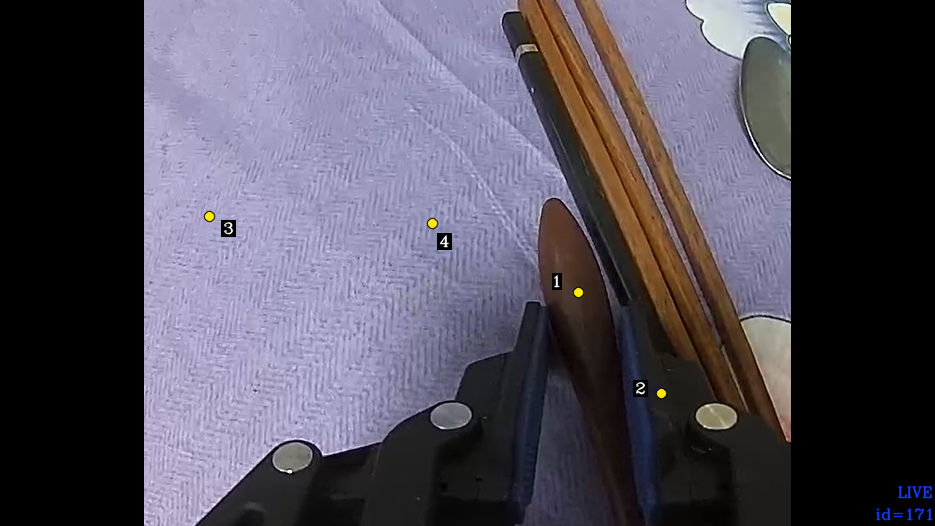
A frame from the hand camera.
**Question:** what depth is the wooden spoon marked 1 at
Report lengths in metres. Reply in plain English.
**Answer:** Looks like 0.121 m.

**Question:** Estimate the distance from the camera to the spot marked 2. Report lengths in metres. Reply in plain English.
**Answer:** The spot marked 2 sits about 0.082 m away.

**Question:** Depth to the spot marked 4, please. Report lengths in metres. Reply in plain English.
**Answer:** About 0.146 m from the camera.

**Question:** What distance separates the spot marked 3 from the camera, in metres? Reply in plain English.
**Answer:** Maybe 0.150 m.

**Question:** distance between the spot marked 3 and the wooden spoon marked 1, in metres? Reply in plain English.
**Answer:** Around 0.112 m.

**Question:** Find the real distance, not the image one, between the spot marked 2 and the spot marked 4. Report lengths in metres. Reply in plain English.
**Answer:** Somewhere around 0.083 m.

